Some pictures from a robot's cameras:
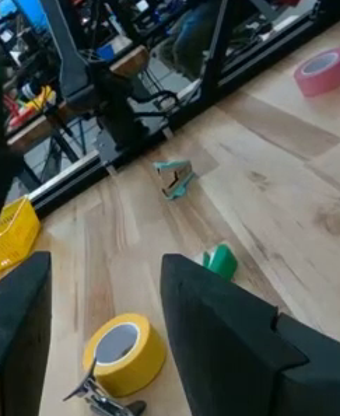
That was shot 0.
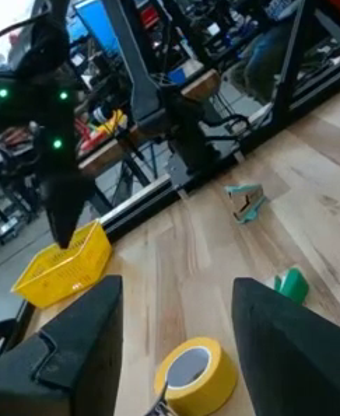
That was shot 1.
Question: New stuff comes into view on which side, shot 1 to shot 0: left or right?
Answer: right

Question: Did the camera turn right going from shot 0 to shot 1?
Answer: no

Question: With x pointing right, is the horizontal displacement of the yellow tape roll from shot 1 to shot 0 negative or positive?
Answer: negative

